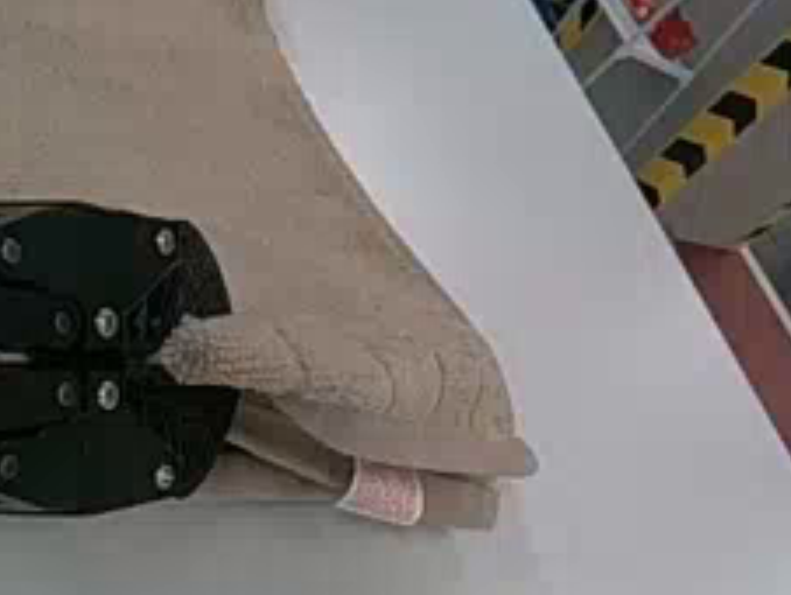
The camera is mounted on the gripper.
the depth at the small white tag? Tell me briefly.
The distance from the camera to the small white tag is 24.9 cm.
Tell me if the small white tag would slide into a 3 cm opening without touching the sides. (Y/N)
Y
